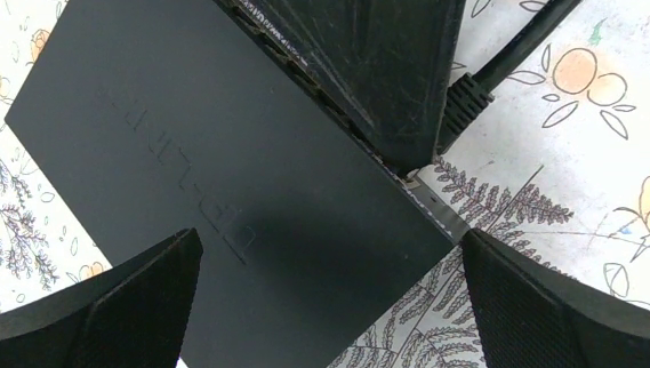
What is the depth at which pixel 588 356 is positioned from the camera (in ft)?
0.248

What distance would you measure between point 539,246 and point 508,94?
1.81 inches

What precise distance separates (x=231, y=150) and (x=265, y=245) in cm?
3.2

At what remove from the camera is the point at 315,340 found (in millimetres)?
148

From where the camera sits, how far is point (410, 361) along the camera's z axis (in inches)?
6.46

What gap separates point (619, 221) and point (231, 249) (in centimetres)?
11.6

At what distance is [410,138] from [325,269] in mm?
46

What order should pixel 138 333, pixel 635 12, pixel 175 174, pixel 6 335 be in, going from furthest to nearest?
1. pixel 175 174
2. pixel 635 12
3. pixel 138 333
4. pixel 6 335

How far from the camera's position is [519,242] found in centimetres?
14.6

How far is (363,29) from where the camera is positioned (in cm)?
11.7

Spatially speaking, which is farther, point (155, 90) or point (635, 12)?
point (155, 90)

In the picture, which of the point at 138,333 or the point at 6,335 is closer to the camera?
the point at 6,335

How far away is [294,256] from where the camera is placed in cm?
14.9

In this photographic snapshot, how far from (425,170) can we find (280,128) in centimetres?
4.8

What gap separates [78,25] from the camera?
18.0 cm

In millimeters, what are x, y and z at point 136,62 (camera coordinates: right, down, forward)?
(-65, -42, 171)

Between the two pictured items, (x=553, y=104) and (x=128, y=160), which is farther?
(x=128, y=160)

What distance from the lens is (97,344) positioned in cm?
8.9

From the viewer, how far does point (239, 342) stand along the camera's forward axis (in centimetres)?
16.0

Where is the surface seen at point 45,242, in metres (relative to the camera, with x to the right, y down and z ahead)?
(-0.133, 0.028, 0.237)

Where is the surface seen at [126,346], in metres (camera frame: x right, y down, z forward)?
(-0.040, 0.033, 0.100)

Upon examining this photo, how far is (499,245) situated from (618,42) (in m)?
0.065

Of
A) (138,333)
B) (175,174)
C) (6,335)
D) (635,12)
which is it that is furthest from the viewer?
(175,174)
